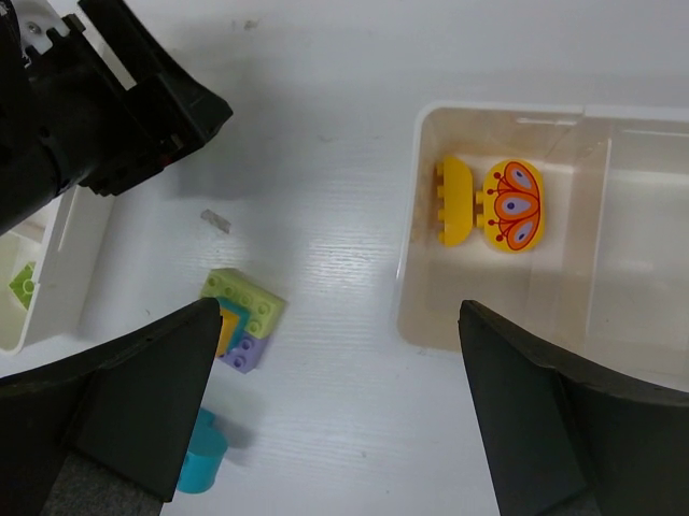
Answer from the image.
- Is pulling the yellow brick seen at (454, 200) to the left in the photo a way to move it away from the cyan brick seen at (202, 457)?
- no
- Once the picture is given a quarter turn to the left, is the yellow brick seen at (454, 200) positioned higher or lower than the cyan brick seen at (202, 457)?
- higher
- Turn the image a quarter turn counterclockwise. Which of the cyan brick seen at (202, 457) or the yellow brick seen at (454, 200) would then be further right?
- the cyan brick
